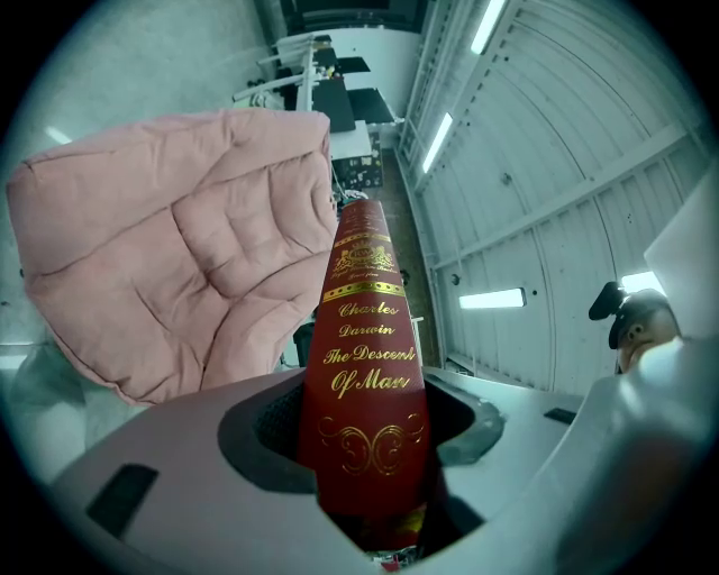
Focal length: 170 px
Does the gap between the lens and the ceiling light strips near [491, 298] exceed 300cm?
No
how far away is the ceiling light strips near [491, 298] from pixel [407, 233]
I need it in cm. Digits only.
233
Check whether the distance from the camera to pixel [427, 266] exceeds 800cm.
No
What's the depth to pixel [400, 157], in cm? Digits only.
381
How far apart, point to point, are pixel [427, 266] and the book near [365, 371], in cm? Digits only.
367
